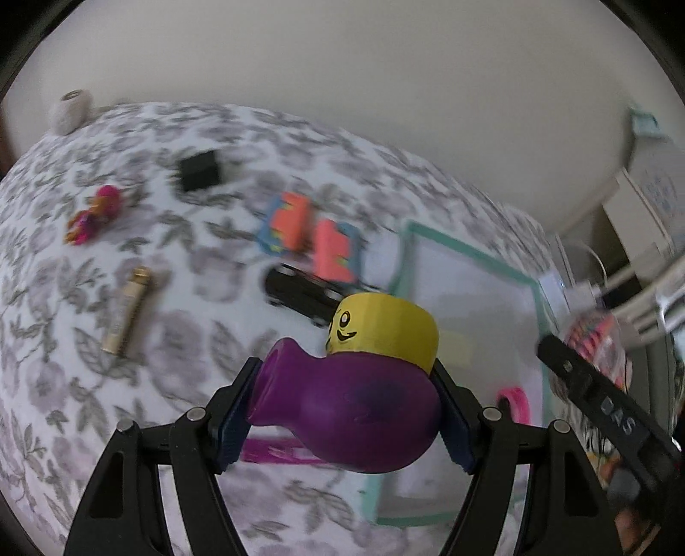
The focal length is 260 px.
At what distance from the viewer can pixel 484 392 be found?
24.1 cm

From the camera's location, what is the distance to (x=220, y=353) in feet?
0.630

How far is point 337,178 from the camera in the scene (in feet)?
1.040

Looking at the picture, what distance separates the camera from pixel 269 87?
13.27 inches

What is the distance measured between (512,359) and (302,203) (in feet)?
1.013

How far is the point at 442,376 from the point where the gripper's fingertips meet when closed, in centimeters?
5.5

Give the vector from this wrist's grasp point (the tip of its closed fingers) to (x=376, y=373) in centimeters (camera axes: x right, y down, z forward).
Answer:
(1.1, -1.1, -5.4)

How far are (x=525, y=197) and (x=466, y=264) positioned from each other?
12.90 inches

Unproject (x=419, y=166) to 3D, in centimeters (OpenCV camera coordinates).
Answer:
(13.1, -21.4, 39.1)

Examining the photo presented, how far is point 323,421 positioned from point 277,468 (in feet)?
0.466

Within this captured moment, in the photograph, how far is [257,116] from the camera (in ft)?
1.120

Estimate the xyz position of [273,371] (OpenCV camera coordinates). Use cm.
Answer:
(-2.1, 2.4, 7.7)

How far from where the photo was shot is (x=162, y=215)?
0.226m

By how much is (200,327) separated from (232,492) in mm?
138

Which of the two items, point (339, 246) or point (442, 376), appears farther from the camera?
point (339, 246)

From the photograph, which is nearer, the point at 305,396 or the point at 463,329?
the point at 305,396

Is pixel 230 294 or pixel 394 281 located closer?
pixel 230 294

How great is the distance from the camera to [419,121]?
0.369 meters

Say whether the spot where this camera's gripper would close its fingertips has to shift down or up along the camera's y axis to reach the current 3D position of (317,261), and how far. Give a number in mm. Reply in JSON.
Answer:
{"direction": "up", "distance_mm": 64}

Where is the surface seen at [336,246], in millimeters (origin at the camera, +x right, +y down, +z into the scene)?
(-4, -45, 246)

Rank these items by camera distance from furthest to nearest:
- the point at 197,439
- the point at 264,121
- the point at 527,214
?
1. the point at 527,214
2. the point at 264,121
3. the point at 197,439

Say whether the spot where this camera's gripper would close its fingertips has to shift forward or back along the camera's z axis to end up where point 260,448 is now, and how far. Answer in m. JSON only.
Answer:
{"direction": "forward", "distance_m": 0.031}

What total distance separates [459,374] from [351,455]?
8.28 inches

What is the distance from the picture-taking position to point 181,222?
0.754ft

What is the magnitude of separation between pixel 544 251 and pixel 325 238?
0.478 m

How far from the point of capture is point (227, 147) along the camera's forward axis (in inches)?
11.57

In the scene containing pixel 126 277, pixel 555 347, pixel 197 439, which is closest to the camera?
pixel 197 439
